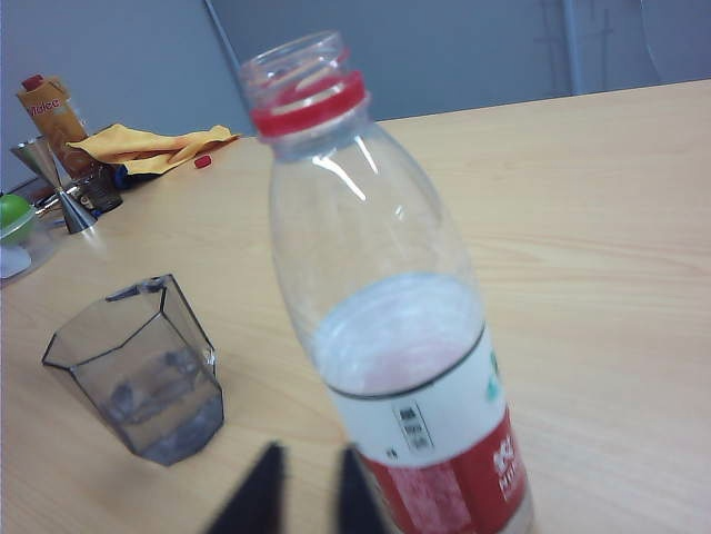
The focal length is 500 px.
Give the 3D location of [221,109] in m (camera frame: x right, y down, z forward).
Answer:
(-0.689, -0.765, 2.491)

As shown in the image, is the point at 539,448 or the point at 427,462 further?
the point at 539,448

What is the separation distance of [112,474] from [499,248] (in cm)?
34.1

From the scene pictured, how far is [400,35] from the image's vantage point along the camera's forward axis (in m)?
2.027

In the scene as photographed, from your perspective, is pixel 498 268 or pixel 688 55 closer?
pixel 498 268

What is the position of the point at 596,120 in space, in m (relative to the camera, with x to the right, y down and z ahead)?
(0.269, -0.166, 0.584)

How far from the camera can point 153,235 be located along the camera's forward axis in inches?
29.45

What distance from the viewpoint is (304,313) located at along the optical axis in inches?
6.27

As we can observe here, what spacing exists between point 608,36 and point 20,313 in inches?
70.38

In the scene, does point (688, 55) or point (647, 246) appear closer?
point (647, 246)

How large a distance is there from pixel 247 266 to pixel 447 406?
428 millimetres

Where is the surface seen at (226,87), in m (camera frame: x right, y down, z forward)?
(-0.671, -0.879, 2.506)

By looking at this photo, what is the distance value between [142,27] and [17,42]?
53.5cm

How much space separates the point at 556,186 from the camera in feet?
1.603

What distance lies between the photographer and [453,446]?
174mm

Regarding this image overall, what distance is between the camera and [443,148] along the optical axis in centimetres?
66.5

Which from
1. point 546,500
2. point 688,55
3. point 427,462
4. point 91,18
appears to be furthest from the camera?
point 91,18

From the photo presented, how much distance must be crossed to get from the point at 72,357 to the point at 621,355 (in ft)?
1.096

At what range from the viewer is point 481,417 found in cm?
17.5

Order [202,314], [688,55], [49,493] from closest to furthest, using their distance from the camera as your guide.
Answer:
[49,493]
[202,314]
[688,55]

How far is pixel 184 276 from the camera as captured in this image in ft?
1.939

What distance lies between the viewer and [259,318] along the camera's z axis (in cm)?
46.1

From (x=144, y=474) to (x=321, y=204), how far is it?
0.946 feet
